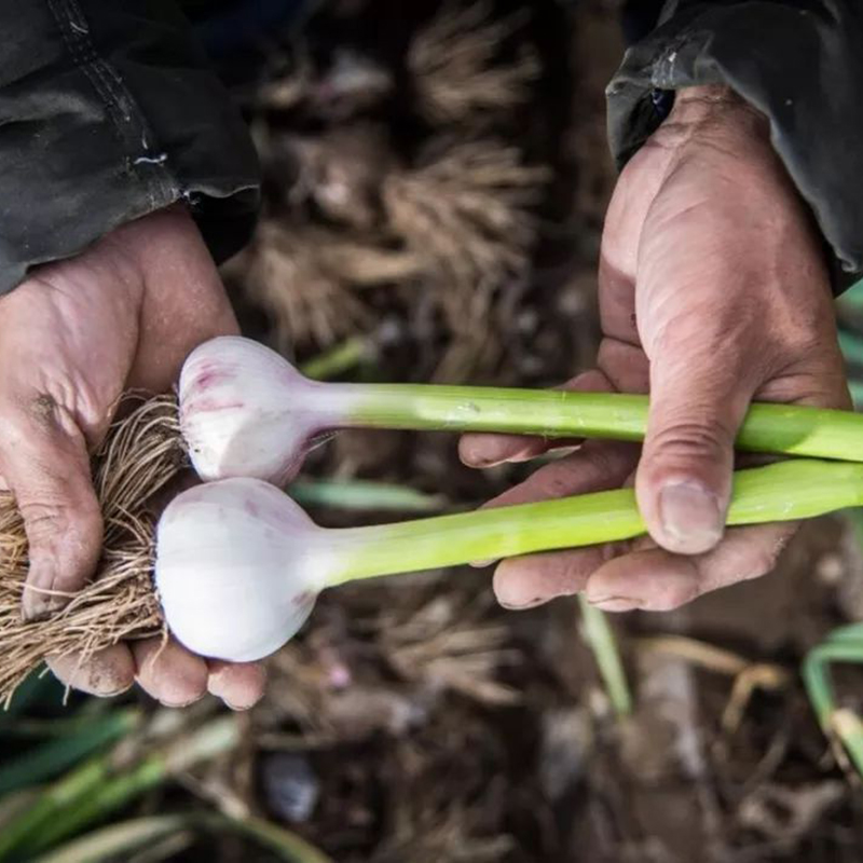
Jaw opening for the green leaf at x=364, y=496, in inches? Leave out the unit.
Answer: 0.4
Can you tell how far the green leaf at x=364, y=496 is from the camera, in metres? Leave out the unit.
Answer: 0.655
